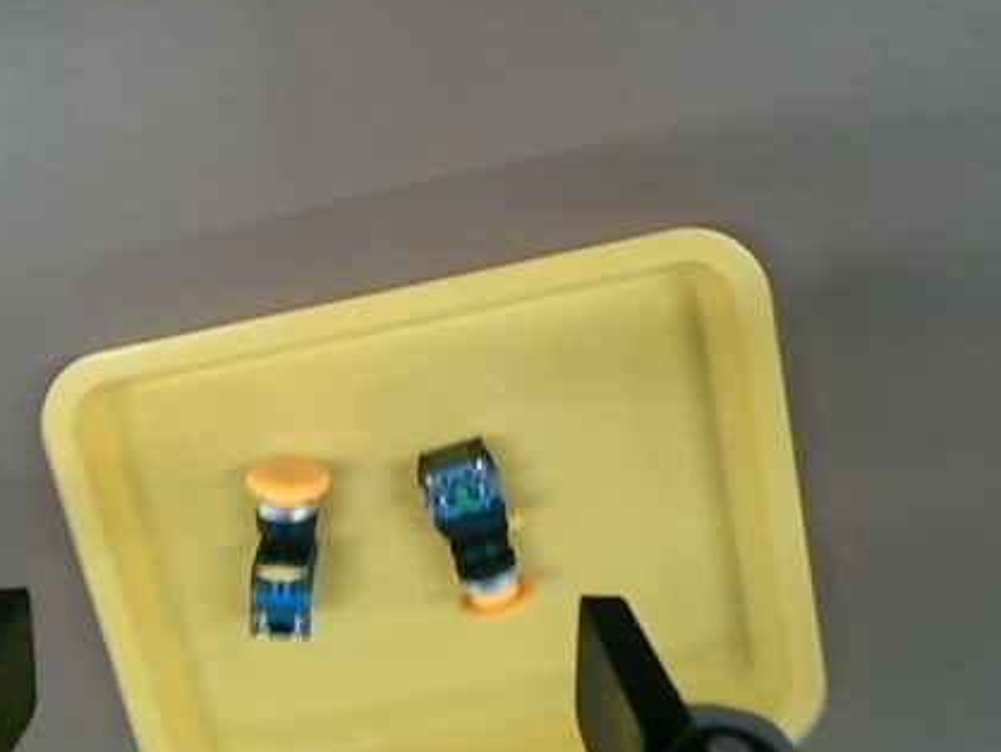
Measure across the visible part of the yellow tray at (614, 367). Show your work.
Actual span ≈ 33.0 cm
Edge pixels: (100, 622), (793, 474)
Span in pixels = √((793 − 100)² + (622 − 474)²) = 709 px
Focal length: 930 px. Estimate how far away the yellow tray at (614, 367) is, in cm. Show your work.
Distance = focal length × actual span ÷ span in pixels = 930 × 33.0 ÷ 709 = 43.3 cm
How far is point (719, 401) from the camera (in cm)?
43.6
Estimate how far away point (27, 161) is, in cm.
43.2
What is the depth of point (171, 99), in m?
0.424
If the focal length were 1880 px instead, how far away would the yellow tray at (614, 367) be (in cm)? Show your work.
Distance = focal length × actual span ÷ span in pixels = 1880 × 33.0 ÷ 709 = 87.5 cm
